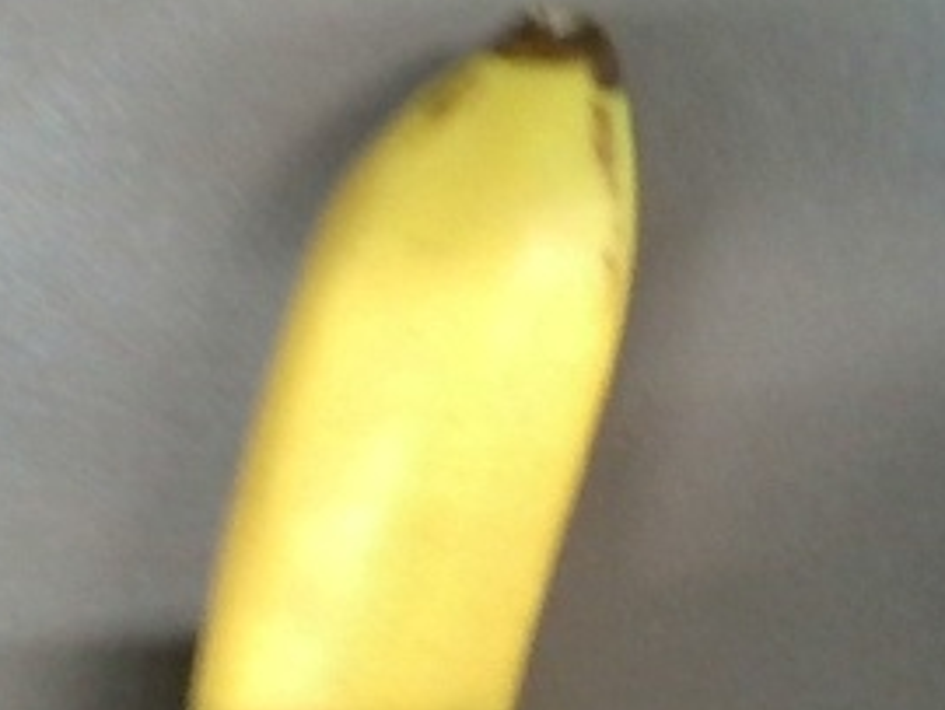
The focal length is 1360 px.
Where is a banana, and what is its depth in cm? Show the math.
Location: (428, 414)
Opposite edges: (214, 564), (536, 612)
Apparent span = √((536 - 214)² + (612 - 564)²) = 326 px
True span ≈ 3.6 cm
Distance = focal length × true span / apparent span = 1360 × 3.6 / 326 = 15.0 cm
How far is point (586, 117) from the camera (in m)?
0.14
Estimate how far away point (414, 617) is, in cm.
14.1
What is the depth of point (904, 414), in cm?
17.0
